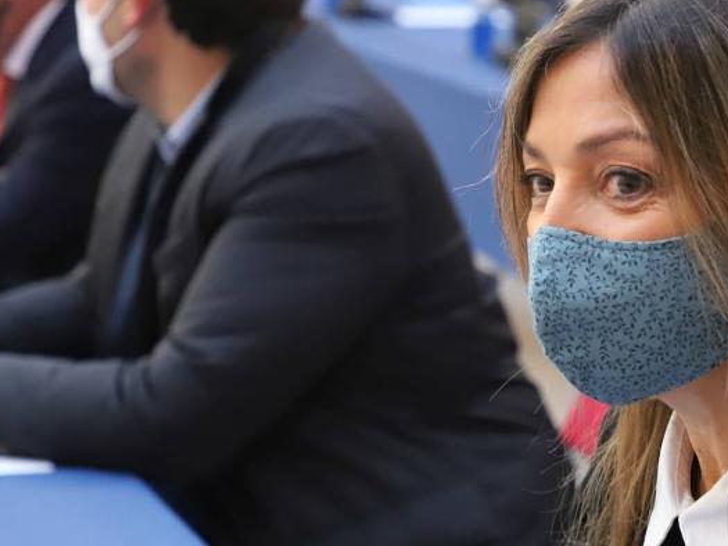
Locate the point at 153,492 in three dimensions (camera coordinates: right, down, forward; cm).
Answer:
(-21, 22, 203)

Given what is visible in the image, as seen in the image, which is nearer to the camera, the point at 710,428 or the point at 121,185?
the point at 710,428

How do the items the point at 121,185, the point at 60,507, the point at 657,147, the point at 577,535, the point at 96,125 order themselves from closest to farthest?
1. the point at 657,147
2. the point at 577,535
3. the point at 60,507
4. the point at 121,185
5. the point at 96,125

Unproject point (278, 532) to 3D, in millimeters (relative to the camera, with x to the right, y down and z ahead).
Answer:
(-92, 278, 2197)

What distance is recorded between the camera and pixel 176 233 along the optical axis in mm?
2285

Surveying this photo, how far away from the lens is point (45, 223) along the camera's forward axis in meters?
3.11

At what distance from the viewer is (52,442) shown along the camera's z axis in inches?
82.1

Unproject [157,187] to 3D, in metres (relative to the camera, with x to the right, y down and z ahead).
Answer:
(-0.24, -0.10, 2.38)

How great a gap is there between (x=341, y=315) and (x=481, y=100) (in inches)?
106

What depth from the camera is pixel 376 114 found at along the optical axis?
86.5 inches

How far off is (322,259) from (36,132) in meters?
1.08

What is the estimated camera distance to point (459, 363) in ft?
7.30

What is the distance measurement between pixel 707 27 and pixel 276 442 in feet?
3.92

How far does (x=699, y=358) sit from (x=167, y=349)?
3.46 feet

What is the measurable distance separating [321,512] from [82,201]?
3.56 ft

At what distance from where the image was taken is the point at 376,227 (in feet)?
7.05

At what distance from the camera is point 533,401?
7.56 ft

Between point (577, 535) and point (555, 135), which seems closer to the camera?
point (555, 135)

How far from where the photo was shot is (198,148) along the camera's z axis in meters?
2.32

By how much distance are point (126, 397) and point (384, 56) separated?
11.5 ft

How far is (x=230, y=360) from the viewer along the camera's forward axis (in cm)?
209

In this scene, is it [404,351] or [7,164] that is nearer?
[404,351]

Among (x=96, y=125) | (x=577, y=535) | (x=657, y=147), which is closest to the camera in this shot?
(x=657, y=147)
